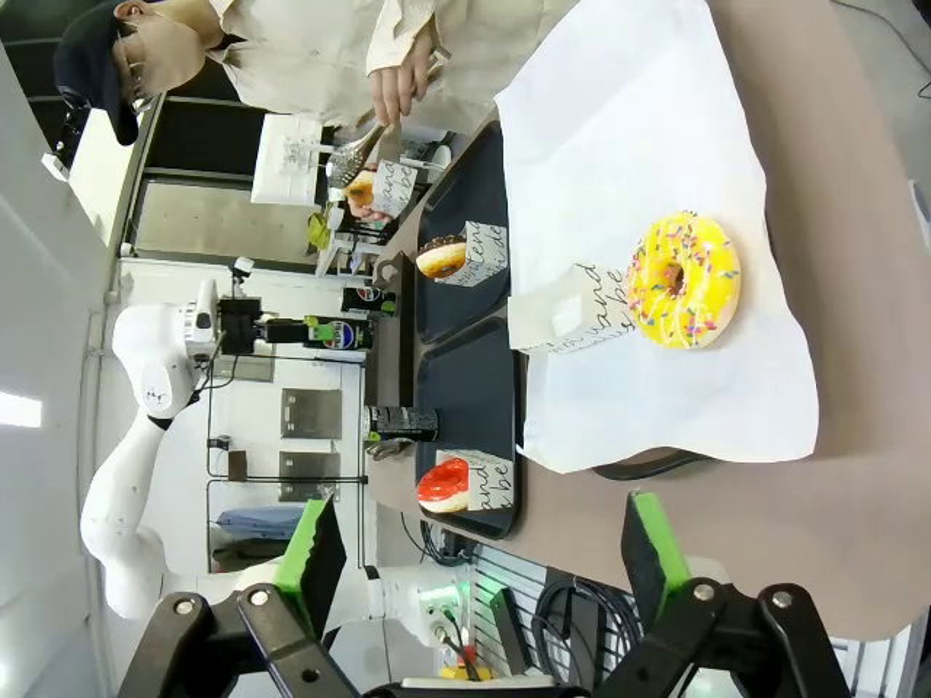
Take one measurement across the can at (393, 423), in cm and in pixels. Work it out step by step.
Real size: about 11.3 cm
Opposite edges: (364, 423), (438, 423)
Size in the image = 438 - 364 = 74 px
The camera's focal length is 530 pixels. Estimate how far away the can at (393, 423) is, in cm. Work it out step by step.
Distance = focal length * real size / size in the image = 530 * 11.3 / 74 = 80.9 cm
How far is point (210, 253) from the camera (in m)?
4.113
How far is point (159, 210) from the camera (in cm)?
394.3
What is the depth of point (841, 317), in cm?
25.0
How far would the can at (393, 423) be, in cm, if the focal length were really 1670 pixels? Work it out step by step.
Distance = focal length * real size / size in the image = 1670 * 11.3 / 74 = 255.0 cm
